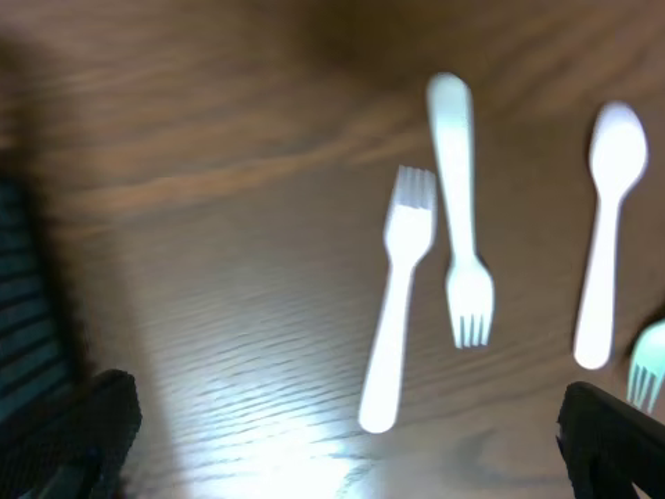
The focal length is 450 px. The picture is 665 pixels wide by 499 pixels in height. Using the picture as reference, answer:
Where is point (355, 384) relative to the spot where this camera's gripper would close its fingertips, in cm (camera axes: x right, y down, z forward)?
(1.2, 4.8, 17.9)

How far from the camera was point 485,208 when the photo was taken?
266 millimetres

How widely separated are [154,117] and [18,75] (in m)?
0.078

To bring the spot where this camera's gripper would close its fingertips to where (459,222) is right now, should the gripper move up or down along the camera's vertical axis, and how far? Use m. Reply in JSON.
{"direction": "up", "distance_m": 0.050}

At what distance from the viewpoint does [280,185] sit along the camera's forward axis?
26.2 centimetres

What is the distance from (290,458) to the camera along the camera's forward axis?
0.277 meters

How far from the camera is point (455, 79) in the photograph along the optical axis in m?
0.258

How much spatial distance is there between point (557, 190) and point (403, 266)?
0.104 meters

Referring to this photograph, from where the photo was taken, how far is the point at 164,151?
25.9 centimetres

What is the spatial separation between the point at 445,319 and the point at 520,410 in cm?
7.7

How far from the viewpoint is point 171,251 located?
0.264 metres

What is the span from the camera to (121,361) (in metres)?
0.269

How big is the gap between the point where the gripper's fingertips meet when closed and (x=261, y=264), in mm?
179

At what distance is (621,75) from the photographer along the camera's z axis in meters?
0.261

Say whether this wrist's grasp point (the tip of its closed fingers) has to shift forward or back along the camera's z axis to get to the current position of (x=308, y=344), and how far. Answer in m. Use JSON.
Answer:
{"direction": "forward", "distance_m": 0.176}

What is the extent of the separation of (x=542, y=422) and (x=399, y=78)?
0.229 metres

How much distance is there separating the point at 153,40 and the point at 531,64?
0.218 meters

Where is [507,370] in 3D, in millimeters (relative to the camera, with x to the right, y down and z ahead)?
(109, 75, 275)

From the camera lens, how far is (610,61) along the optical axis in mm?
260

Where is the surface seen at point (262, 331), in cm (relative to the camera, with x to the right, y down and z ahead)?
(-4.1, 4.9, 27.0)

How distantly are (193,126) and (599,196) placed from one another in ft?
0.801

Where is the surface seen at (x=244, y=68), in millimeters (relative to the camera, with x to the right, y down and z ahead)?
(-50, -103, 256)
